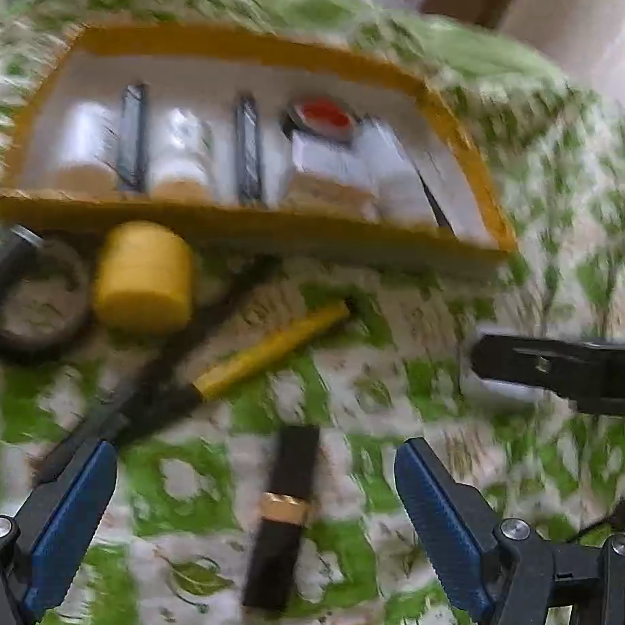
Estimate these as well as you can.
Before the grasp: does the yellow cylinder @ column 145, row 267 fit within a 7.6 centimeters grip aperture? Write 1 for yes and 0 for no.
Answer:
1
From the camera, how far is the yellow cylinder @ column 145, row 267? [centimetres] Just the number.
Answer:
15.6
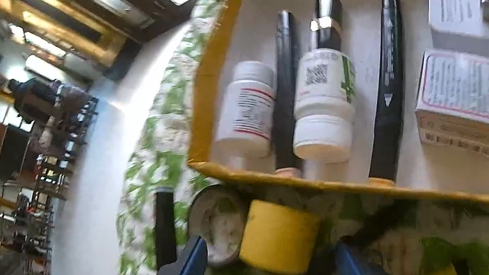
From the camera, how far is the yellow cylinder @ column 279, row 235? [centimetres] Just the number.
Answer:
12.0
